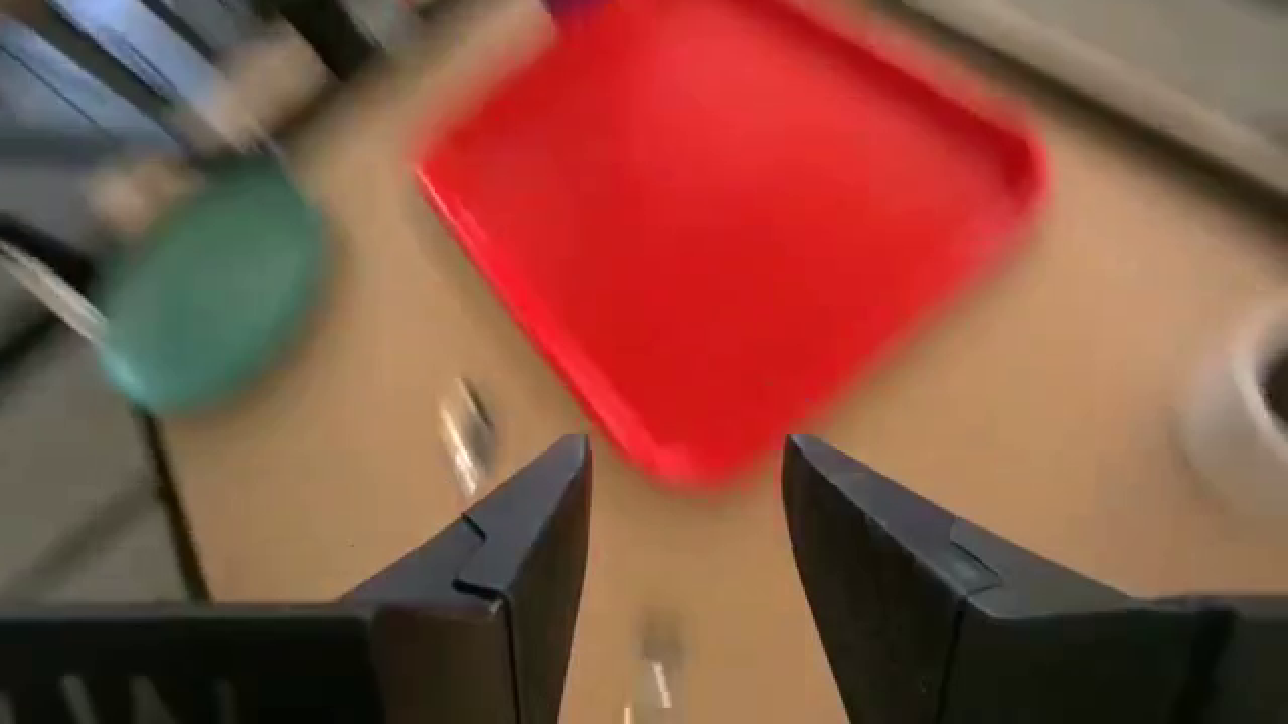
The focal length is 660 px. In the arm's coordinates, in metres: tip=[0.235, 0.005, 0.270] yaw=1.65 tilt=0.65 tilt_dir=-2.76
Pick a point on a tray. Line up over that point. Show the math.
Tray: pixel (691, 129)
Where the gripper would land: (769, 517)
Gap right in the picture ≈ -0.039 m
Gap up in the picture ≈ 0.252 m
Picture right, in the arm's axes = (cos(yaw), sin(yaw)) = (cos(1.65), sin(1.65)) = (-0.079, 0.997)
Picture up, in the arm's axes = (-sin(yaw), cos(yaw)) = (-0.997, -0.079)
Move = gap right × picture right + gap up × picture up = -0.039 × (-0.079, 0.997) + 0.252 × (-0.997, -0.079) = (-0.248, -0.059) m
Goal = tip + move = (0.235, 0.005) + (-0.248, -0.059) = (-0.013, -0.054) m
Length of the move = √((-0.248)² + (-0.059)²) = 0.255 m
Lined up before moving (within 0.02 m)? 0.255 ≥ 0.02, so no
